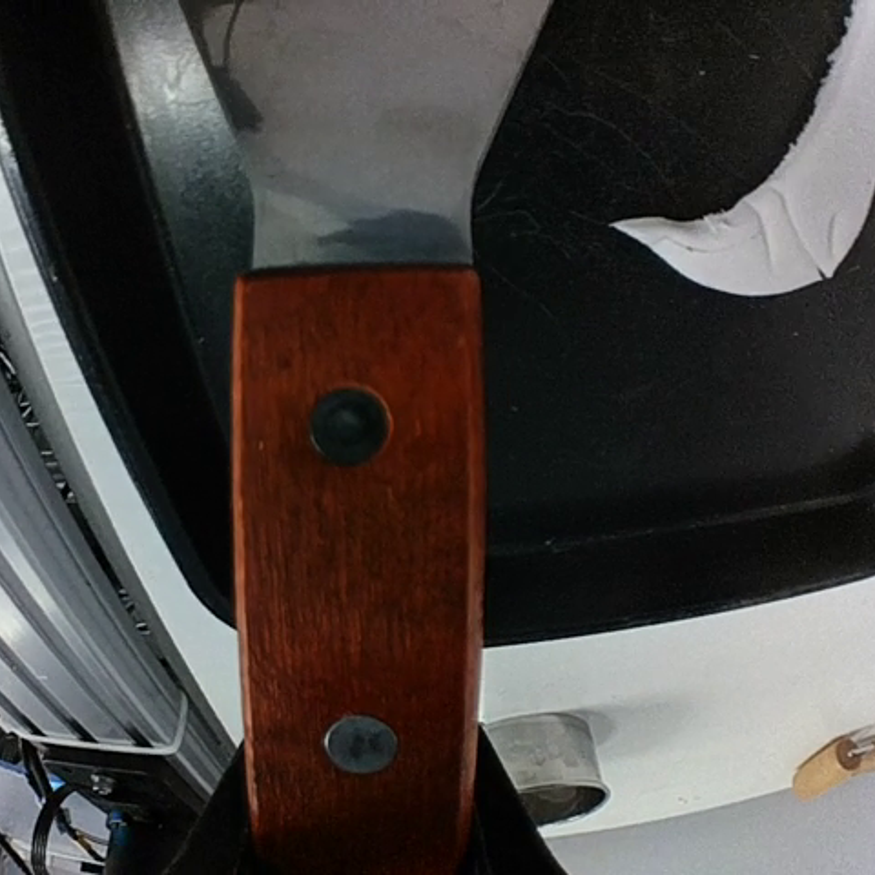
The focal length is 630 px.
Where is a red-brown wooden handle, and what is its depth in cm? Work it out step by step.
Pixel: (361, 556)
Edges: (236, 571), (482, 571)
Span in pixels = 482 - 236 = 246 px
True span ~ 2.3 cm
Distance from the camera = focal length * true span / span in pixels = 630 * 2.3 / 246 = 5.9 cm
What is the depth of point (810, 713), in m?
0.284
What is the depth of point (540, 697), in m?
0.240
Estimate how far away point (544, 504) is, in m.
0.165
